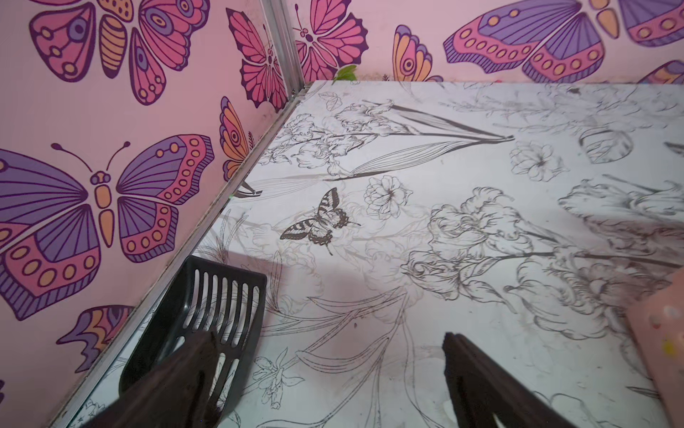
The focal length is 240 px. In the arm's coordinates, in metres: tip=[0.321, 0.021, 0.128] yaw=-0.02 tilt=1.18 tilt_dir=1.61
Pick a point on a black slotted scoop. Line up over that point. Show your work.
Black slotted scoop: pixel (207, 307)
Spot straight below the gripper: (354, 385)
Gap right in the picture: about -0.141 m
Gap up in the picture: about 0.061 m
Picture right, in the arm's axes = (cos(yaw), sin(yaw)) = (cos(-0.02), sin(-0.02)) = (1.000, -0.020)
Picture up, in the arm's axes = (-sin(yaw), cos(yaw)) = (0.020, 1.000)
Move = gap right * picture right + gap up * picture up = -0.141 * (1.000, -0.020) + 0.061 * (0.020, 1.000) = (-0.140, 0.064) m
Goal = tip + move = (0.321, 0.021) + (-0.140, 0.064) = (0.181, 0.085) m
Distance to move = sqrt((-0.140)^2 + 0.064^2) = 0.154 m
Already lined up (within 0.02 m)? 0.154 >= 0.02, so no
